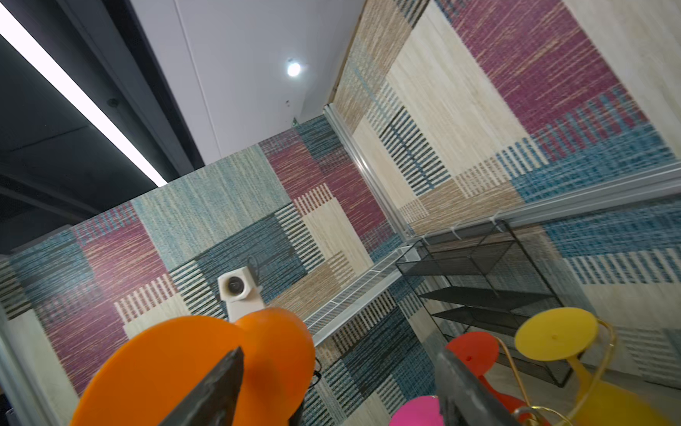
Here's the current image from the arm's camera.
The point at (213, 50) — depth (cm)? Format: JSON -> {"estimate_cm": 186.0}
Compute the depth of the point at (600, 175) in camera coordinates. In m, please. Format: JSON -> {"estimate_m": 0.431}
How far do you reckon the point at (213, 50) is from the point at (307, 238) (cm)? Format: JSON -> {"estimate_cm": 173.5}
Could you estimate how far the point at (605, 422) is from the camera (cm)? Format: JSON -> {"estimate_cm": 24.1}
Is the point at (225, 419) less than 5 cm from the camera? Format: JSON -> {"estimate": false}
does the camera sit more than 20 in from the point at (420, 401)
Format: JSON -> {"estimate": false}
